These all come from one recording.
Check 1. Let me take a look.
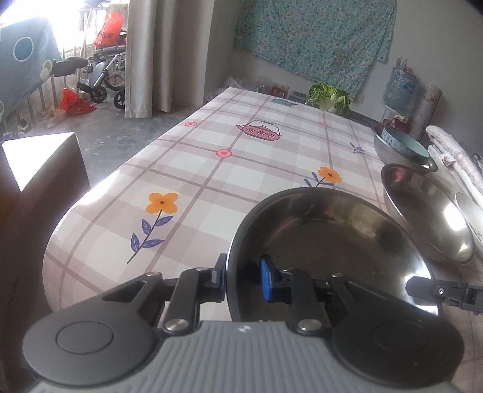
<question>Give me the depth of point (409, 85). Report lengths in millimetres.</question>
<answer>1342</answer>
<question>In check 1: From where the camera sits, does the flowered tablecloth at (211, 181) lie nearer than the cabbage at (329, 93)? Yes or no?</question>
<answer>Yes</answer>
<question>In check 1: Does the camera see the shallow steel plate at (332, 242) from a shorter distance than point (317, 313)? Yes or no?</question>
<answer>No</answer>
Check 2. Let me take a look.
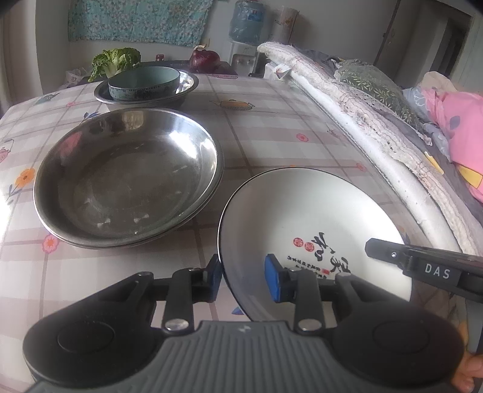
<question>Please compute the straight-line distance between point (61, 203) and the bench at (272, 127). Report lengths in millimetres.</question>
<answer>308</answer>
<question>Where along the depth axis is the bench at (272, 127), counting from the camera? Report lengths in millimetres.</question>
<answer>346</answer>
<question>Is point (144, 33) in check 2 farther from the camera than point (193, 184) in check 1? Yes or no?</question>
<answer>Yes</answer>
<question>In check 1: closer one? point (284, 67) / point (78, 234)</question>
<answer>point (78, 234)</answer>
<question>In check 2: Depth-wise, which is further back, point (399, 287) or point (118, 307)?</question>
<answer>point (399, 287)</answer>
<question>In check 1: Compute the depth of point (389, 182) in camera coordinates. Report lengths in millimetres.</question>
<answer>275</answer>
